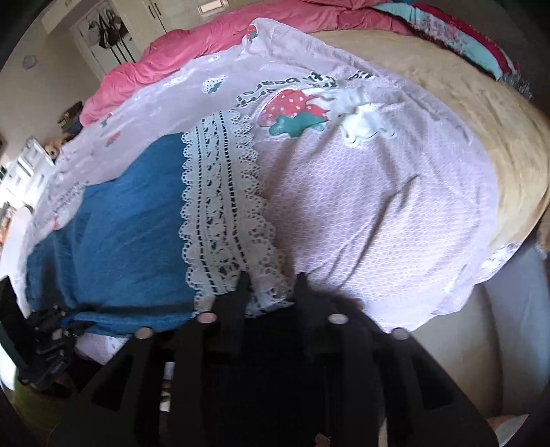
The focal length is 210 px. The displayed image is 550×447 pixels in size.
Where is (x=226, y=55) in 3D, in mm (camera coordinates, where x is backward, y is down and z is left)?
(-450, -491, 135)

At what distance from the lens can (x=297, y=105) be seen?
0.700 ft

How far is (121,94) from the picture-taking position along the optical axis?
1.899 feet

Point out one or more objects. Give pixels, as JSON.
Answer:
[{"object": "bed", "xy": [463, 102]}]

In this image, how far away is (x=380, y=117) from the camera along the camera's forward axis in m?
0.18

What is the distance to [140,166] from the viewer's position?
0.20 meters

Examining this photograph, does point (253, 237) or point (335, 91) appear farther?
point (335, 91)

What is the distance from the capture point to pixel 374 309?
134 mm

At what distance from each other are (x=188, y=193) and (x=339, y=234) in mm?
132

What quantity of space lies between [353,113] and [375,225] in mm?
125

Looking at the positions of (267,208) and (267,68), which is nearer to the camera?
(267,208)

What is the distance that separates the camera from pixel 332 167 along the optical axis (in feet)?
0.52

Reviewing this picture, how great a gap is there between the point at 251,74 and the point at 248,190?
298 millimetres

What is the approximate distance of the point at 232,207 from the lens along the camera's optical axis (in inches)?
6.02

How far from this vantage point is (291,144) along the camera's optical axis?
0.18 metres

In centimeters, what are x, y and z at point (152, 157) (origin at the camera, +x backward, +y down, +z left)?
(-20.5, -7.9, 13.9)

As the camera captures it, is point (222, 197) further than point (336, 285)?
Yes

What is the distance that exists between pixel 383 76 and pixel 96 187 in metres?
0.49
